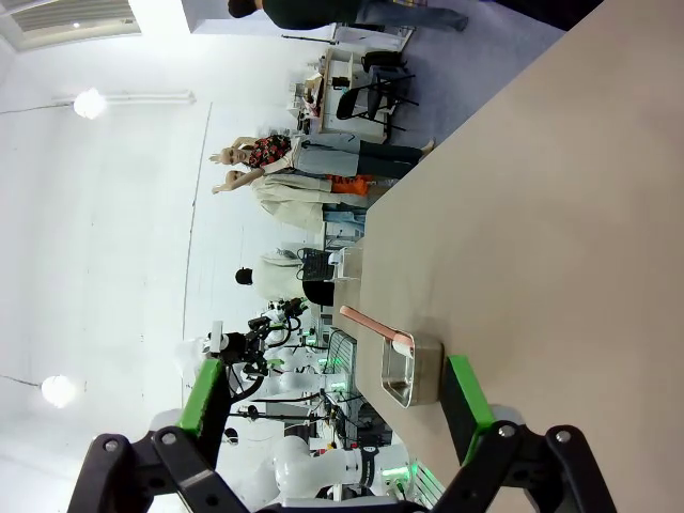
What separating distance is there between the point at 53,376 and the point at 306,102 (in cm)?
419.2

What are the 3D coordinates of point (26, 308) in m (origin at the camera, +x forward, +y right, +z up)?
(3.363, -3.651, -0.496)

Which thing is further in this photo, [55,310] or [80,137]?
[80,137]

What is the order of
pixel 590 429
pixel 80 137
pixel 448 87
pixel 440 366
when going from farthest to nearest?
1. pixel 80 137
2. pixel 448 87
3. pixel 440 366
4. pixel 590 429

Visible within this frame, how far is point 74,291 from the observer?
355.5 cm

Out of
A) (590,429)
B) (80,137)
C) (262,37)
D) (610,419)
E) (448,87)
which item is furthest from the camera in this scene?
(80,137)

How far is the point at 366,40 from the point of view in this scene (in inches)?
140.62

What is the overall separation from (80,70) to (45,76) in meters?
0.548

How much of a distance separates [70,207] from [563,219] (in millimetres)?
4749

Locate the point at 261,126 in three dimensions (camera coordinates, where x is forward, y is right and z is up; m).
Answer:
(4.262, -0.958, 1.621)

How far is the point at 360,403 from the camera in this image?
2150 mm

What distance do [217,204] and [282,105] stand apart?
4.842 ft

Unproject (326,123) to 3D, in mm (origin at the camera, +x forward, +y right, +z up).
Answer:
(3707, -168, 1424)

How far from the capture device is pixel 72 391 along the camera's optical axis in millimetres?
3398

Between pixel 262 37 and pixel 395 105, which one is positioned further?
pixel 395 105

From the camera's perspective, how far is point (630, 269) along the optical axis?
262 mm

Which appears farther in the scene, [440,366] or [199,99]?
[199,99]

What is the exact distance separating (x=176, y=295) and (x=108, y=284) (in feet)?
2.668

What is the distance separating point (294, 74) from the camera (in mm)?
3884

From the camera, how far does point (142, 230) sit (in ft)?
12.519

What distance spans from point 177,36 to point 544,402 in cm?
413.9

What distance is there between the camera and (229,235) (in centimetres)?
400.9

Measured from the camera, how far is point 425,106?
10.149 feet
